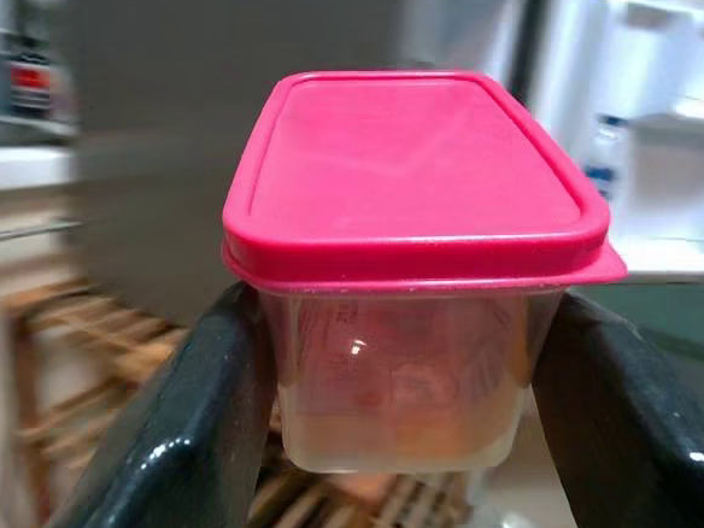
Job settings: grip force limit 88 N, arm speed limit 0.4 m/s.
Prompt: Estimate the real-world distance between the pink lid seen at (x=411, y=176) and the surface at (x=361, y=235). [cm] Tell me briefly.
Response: Roughly 2.4 centimetres.

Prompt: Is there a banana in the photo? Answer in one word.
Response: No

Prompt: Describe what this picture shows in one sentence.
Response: Two dark gripper fingers hold a translucent plastic container with a bright pink lid, in front of a blurry background with an open fridge and a slatted wooden item.

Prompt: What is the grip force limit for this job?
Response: The grip force limit is 88 N.

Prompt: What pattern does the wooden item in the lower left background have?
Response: It has a pattern of slats with gaps between them.

